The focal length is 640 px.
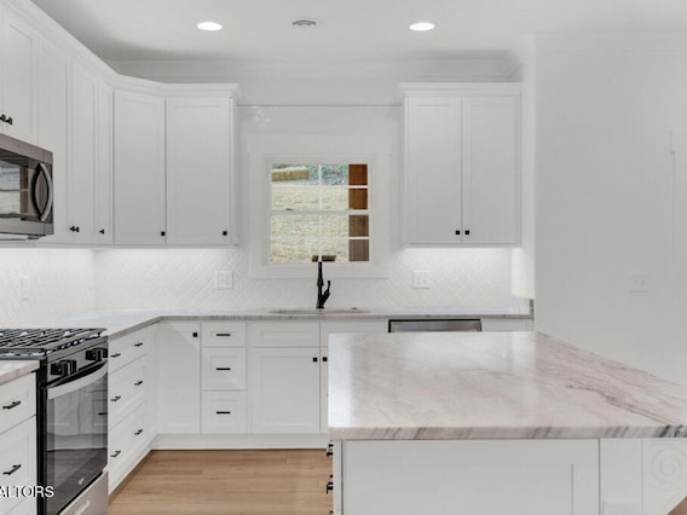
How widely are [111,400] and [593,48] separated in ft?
12.1

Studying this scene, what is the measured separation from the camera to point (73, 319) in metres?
4.00

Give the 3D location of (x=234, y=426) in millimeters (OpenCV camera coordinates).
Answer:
(-730, 1124, 4228)

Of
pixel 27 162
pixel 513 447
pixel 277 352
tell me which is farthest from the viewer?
pixel 277 352

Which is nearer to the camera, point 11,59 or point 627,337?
point 11,59

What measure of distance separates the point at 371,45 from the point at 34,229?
2.60 metres

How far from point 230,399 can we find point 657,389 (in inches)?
116

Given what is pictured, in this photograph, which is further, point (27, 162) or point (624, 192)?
point (624, 192)

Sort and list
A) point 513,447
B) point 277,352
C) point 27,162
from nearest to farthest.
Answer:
point 513,447 < point 27,162 < point 277,352

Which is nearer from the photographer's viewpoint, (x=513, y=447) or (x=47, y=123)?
(x=513, y=447)

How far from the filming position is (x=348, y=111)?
191 inches

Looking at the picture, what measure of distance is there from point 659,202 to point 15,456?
400 cm

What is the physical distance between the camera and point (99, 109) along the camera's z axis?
3.99 metres

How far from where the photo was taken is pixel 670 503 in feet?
4.94

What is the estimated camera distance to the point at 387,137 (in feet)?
16.0

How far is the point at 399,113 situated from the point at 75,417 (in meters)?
3.22

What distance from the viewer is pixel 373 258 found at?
4.90 metres

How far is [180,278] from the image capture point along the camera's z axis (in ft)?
15.7

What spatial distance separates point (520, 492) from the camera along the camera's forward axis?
4.95 feet

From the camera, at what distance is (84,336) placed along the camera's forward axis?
9.29ft

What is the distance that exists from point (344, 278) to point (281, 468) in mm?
1538

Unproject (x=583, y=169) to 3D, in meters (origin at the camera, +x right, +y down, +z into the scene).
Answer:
(1.59, -0.58, 4.26)

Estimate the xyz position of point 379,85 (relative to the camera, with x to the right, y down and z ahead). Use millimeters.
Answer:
(270, -1309, 4849)
